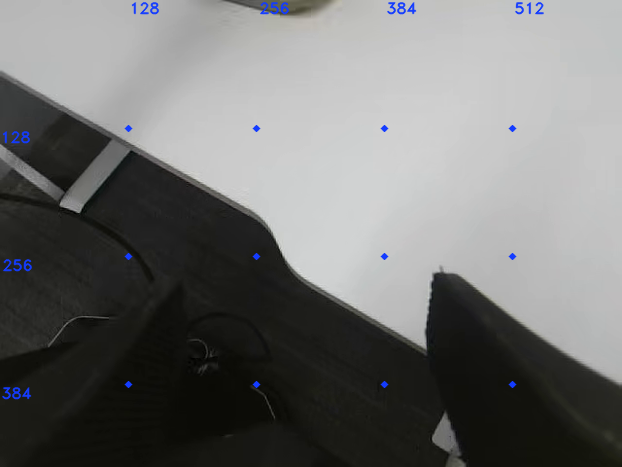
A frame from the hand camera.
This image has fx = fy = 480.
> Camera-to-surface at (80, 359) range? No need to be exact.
The camera is 82 mm from the surface at (80, 359).
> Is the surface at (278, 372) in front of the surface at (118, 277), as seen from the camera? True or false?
true
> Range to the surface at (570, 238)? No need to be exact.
301 mm from the camera.
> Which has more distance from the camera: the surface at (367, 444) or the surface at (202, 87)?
The surface at (367, 444).
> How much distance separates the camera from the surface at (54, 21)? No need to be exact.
It's roughly 428 mm from the lens.
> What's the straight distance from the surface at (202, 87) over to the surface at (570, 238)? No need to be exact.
Roughly 288 mm in a straight line.
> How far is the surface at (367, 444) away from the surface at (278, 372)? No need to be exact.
roughly 242 mm
